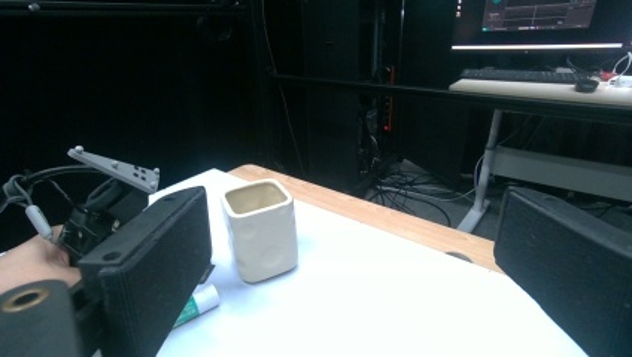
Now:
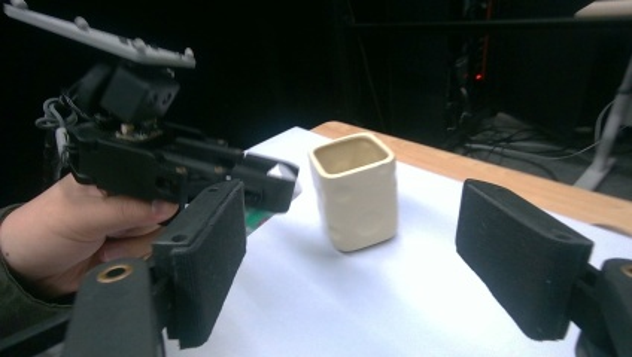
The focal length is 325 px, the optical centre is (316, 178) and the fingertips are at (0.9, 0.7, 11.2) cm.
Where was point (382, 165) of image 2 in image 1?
[282, 207]
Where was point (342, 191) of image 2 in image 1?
[247, 229]
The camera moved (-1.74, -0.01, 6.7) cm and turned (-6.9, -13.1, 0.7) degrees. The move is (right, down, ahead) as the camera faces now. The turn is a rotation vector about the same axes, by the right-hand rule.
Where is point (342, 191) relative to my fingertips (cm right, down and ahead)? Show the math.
Match in image 1: (247, 229)
Lens distortion: small
Without the rotation = (247, 229) rotated by (6.9, 13.1, -0.7) degrees = (323, 189)
Shift in x = 323 - 342 = -19 px
Pixels from centre = 323 - 316 = 7 px
Depth = (focal length * move right - pixels from centre * move ahead) / shift = (325 * (-1.74) - 7 * 6.7) / (-19) = (-565.5 - 46.9) / (-19) = -612.4 / (-19) = 32.2 cm
Right of the camera = (x - centre x) * depth / focal length = (342 - 316) * 32.2 / 325 = 2.6 cm
Down from the camera = (y - centre y) * depth / focal length = (191 - 178) * 32.2 / 325 = 1.3 cm
From the fingertips = (right, down, depth) - fingertips = (2.6, 1.3, 32.2) - (0.9, 0.7, 11.2) = (1.7, 0.6, 21.0) cm
If I closed now, would that point be between the fingertips? no
